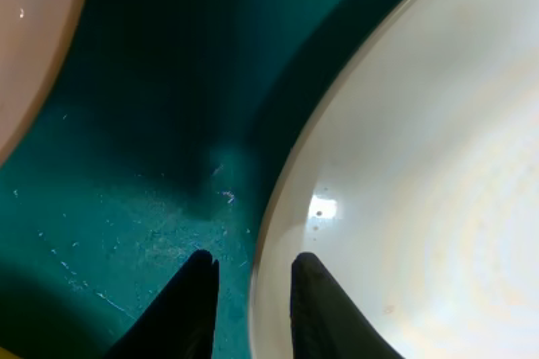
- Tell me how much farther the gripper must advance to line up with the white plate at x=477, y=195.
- 1.7 centimetres
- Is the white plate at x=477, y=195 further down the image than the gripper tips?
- No
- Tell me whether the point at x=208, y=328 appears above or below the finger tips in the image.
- Below
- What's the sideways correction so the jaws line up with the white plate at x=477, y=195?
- Right: 5.6 centimetres
